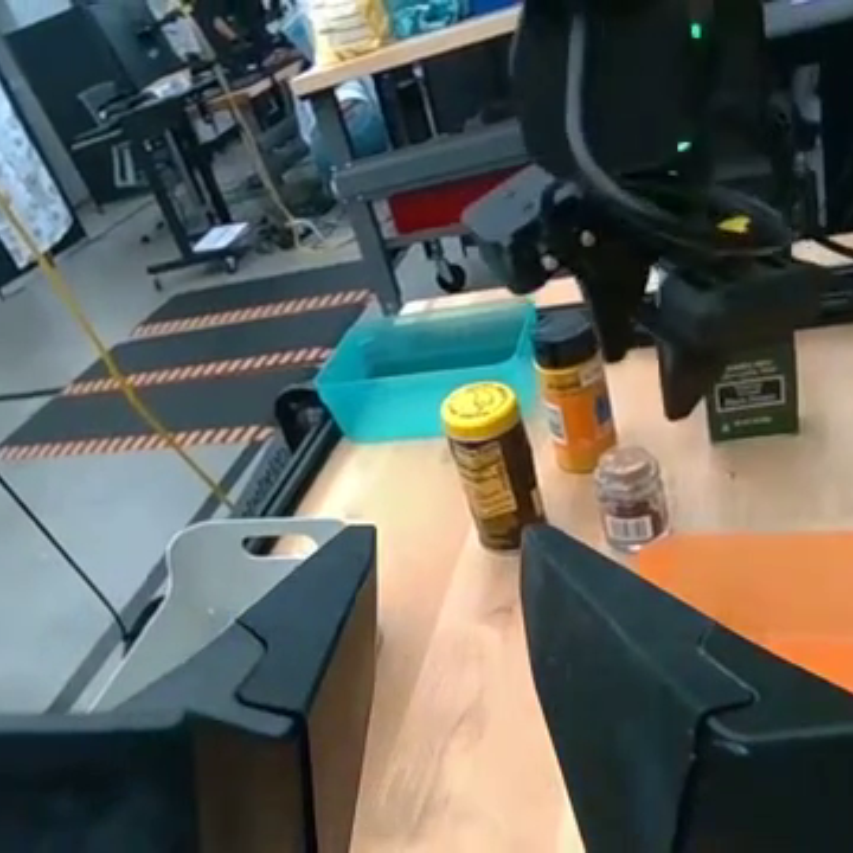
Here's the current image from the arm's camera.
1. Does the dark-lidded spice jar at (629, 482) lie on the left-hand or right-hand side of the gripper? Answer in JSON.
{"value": "right"}
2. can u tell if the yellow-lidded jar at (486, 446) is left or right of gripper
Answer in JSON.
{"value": "right"}
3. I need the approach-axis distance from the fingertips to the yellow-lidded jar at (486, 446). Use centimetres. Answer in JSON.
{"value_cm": 35}
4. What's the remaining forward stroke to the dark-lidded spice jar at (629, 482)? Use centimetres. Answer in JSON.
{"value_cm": 33}
